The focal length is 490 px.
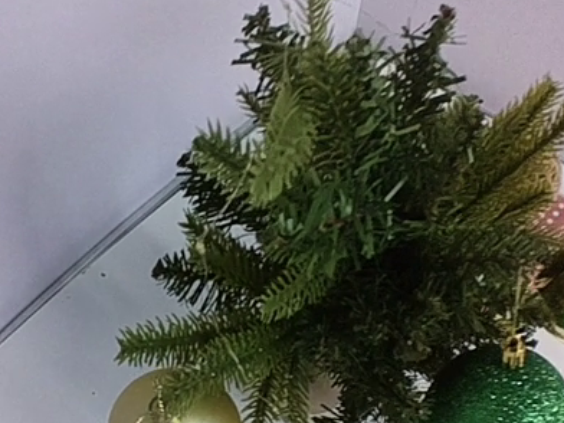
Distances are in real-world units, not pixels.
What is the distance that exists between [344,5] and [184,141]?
0.401m

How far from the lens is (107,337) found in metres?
0.485

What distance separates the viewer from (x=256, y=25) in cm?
17.6

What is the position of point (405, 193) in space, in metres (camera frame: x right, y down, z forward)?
(0.049, -0.008, 0.191)

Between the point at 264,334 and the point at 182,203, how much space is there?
1.415ft

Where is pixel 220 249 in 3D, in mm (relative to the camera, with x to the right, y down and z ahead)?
(-26, 16, 205)

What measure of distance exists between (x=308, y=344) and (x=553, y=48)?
0.719 metres

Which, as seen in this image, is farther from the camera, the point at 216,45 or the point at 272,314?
the point at 216,45

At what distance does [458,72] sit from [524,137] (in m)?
0.658

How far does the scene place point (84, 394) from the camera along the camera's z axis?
44.3 centimetres

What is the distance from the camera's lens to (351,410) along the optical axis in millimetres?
214

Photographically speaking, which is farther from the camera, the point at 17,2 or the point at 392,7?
the point at 392,7

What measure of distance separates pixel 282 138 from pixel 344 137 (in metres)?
0.046

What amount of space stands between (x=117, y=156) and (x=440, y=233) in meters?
0.423

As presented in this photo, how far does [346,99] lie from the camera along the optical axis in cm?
15.2

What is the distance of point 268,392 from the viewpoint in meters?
0.209

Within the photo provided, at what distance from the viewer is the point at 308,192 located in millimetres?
162

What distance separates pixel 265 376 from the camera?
0.642ft

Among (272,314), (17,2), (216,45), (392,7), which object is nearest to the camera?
(272,314)

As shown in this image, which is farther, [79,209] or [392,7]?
[392,7]

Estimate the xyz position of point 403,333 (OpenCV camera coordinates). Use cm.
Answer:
(4.6, 4.4, 17.5)

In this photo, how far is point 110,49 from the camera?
17.22 inches

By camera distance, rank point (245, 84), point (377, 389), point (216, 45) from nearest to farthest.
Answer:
point (377, 389)
point (216, 45)
point (245, 84)
